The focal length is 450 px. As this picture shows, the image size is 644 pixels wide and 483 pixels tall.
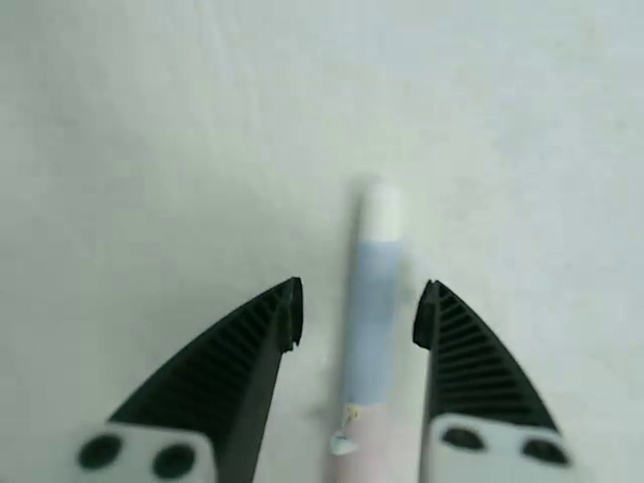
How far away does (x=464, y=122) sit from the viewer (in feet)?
0.443

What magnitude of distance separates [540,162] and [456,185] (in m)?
0.025

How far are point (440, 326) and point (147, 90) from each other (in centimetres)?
10.7

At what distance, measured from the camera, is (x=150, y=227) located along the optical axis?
14.4 centimetres

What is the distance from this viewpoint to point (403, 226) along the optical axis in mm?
142

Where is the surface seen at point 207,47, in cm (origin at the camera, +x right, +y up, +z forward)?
(-3.6, 5.7, 13.3)

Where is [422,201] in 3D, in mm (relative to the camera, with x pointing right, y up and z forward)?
(28, 12, 140)

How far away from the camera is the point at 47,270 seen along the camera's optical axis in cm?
14.8

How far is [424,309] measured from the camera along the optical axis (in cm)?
11.8

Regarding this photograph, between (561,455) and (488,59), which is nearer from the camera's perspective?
(561,455)

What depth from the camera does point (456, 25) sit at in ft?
0.424

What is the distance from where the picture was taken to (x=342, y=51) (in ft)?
0.433

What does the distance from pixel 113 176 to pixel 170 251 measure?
0.094 feet

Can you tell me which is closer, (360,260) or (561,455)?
(561,455)

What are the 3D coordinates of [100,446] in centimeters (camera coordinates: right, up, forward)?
(-3.8, -3.4, 7.5)

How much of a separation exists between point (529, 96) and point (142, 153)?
4.61 inches

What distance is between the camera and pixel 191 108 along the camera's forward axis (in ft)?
0.448

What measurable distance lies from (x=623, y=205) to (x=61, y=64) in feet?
0.571

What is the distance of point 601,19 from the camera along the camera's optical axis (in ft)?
0.420

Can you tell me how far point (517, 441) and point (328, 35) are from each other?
0.113m
